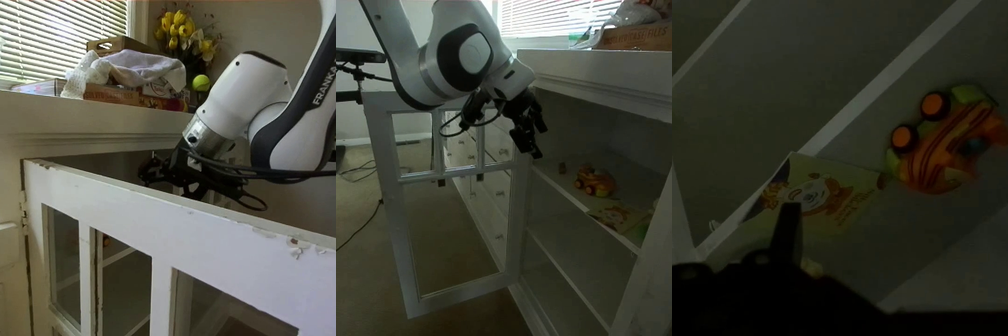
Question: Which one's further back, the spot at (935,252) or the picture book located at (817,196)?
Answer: the spot at (935,252)

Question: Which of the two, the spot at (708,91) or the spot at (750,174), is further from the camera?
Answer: the spot at (750,174)

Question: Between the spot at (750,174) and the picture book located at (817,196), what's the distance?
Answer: approx. 37.2 cm

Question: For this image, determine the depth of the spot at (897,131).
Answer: approx. 40.3 cm

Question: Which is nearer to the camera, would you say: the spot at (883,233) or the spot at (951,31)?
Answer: the spot at (951,31)

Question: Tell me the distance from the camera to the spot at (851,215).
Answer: approx. 48.4 cm

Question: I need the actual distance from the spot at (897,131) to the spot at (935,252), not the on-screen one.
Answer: approx. 35.3 cm

